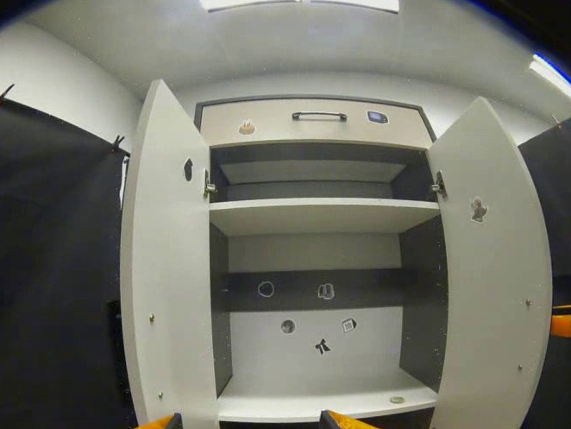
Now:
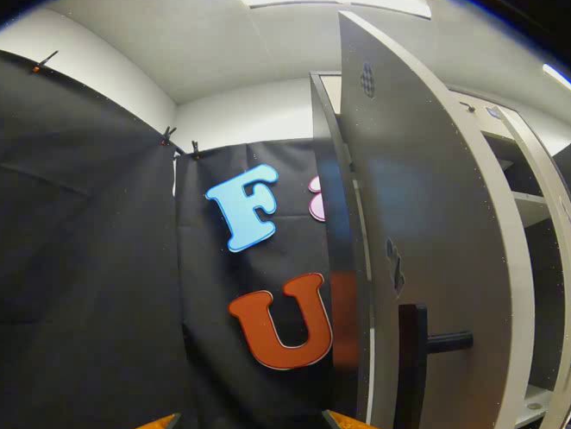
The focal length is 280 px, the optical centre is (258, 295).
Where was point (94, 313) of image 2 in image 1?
[52, 296]
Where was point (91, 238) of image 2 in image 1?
[50, 239]
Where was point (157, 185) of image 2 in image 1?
[106, 188]
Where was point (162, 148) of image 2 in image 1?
[112, 156]
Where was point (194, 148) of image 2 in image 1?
hidden
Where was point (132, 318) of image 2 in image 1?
[82, 299]
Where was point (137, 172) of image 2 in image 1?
[88, 180]
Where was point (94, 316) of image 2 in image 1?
[52, 298]
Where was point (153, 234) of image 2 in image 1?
[101, 231]
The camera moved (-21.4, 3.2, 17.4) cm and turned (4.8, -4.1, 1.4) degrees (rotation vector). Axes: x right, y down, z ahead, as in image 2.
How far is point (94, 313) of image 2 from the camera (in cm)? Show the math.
Same point in image 1: (52, 296)
Lens distortion: too large to triangulate
Depth ≈ 59.5 cm
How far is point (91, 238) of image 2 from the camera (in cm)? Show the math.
Same point in image 1: (50, 239)
Lens distortion: too large to triangulate
Depth ≈ 59.4 cm
